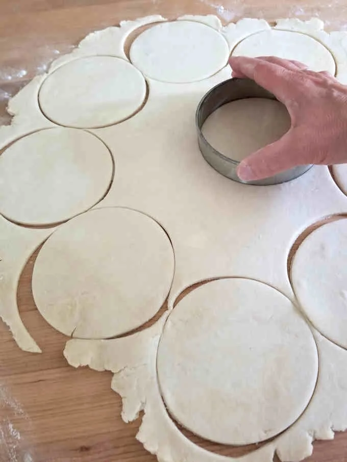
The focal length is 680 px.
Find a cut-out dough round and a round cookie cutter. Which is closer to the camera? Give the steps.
Cut-out dough round: pixel (236, 361), depth ≈ 45.1 cm
Round cookie cutter: pixel (222, 99), depth ≈ 55.0 cm
Depths: 45.1 < 55.0
Closer: cut-out dough round
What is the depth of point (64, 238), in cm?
50.2
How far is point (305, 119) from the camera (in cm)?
47.3
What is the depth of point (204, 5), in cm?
65.0
